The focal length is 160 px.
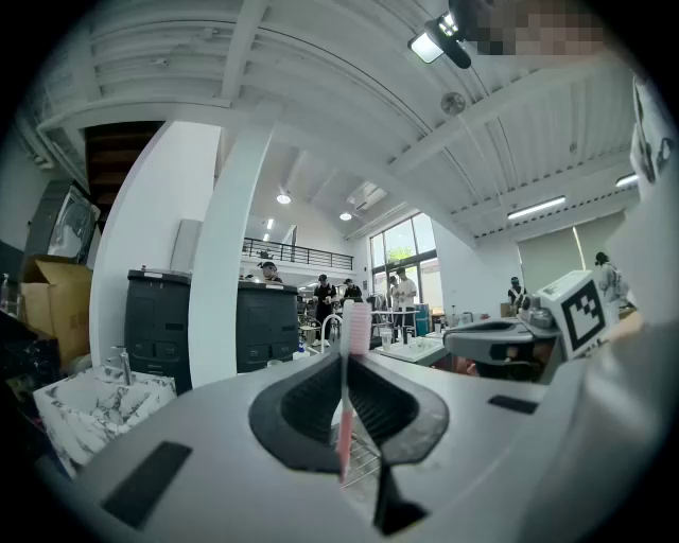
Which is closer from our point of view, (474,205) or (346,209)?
(474,205)

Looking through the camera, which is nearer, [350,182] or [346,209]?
[350,182]

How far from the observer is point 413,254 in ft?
18.22

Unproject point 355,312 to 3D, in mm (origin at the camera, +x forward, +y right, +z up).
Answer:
(103, 10, -27)

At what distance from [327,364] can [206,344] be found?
83.8 cm

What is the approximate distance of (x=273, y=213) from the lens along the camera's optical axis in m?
5.78

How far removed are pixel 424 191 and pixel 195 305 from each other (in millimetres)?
2911

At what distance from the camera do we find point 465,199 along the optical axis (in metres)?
2.33

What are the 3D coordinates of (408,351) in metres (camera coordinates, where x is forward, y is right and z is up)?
(1.223, 0.581, -0.689)

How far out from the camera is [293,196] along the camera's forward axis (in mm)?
5952

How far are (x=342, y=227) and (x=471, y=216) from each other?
5.69 metres

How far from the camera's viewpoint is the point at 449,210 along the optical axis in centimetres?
270.4

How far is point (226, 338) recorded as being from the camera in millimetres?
639

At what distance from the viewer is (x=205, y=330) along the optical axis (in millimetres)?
587

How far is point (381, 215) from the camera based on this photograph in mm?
5905

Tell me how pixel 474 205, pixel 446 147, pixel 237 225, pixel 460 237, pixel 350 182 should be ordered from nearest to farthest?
pixel 237 225 → pixel 446 147 → pixel 474 205 → pixel 460 237 → pixel 350 182

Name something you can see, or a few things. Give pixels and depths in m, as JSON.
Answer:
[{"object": "pink toothbrush", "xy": [345, 392], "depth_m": 0.099}]

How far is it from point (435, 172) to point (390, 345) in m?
2.31
